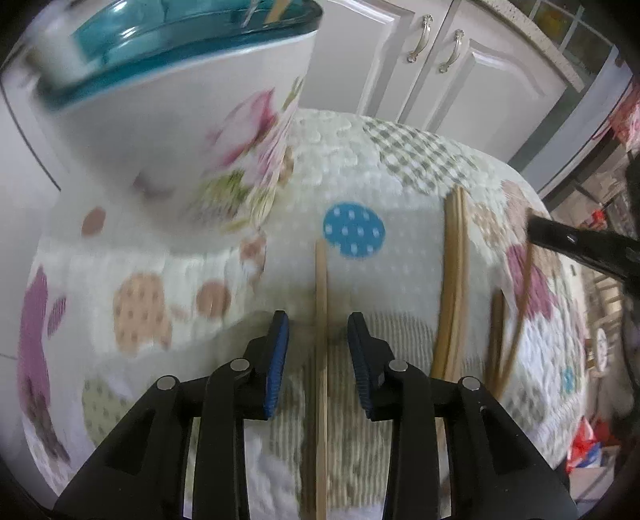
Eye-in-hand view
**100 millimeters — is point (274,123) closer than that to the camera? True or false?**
true

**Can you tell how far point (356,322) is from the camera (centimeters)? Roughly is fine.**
11 centimeters

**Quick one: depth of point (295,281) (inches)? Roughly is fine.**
5 inches

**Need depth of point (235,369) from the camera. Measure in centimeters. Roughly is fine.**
8 centimeters

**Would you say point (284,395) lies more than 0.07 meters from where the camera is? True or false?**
true

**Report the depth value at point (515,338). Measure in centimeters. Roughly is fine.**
14 centimeters

